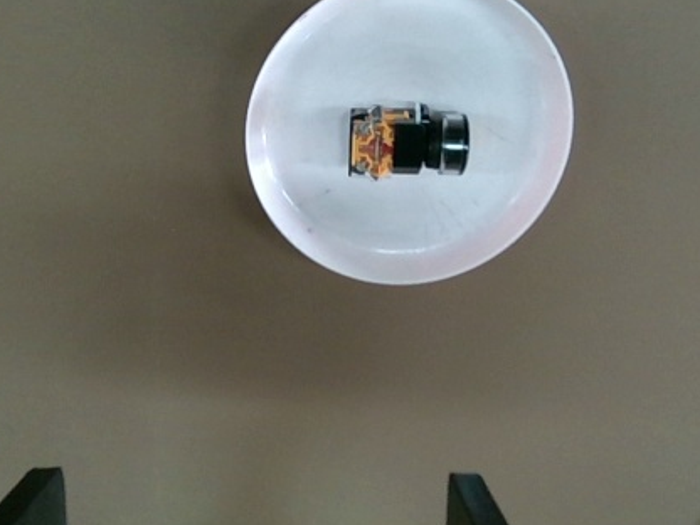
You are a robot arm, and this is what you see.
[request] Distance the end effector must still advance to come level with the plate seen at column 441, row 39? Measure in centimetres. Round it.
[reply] 21
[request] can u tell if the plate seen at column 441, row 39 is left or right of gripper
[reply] right
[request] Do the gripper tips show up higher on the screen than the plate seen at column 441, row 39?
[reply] no
